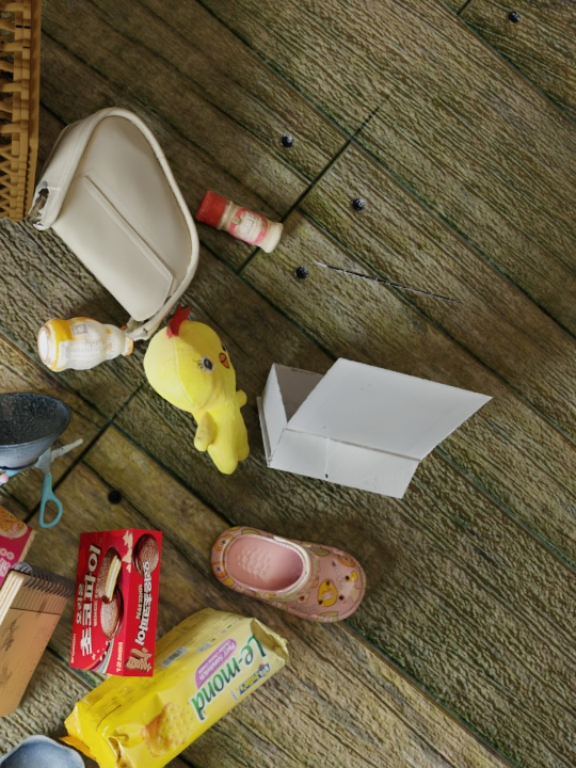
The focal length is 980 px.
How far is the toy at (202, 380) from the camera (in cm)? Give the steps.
Edge pixels: (159, 330), (248, 455)
True size across the view ≈ 18.3 cm
Size in pixels = √((248 - 159)² + (455 - 330)²) = 153 px
Distance = focal length · true size / size in pixels = 980 · 18.3 / 153 = 117.2 cm
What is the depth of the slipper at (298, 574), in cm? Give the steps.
Edge pixels: (210, 557), (364, 594)
True size across the view ≈ 18.9 cm
Size in pixels = √((364 - 210)² + (594 - 557)²) = 158 px
Distance = focal length · true size / size in pixels = 980 · 18.9 / 158 = 117.2 cm
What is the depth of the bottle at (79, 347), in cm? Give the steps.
Edge pixels: (37, 346), (133, 341)
True size across the view ≈ 11.5 cm
Size in pixels = √((133 - 37)² + (346 - 341)²) = 96 px
Distance = focal length · true size / size in pixels = 980 · 11.5 / 96 = 117.4 cm
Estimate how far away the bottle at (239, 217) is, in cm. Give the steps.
Edge pixels: (200, 204), (279, 240)
True size across the view ≈ 11.0 cm
Size in pixels = √((279 - 200)² + (240 - 204)²) = 87 px
Distance = focal length · true size / size in pixels = 980 · 11.0 / 87 = 123.9 cm
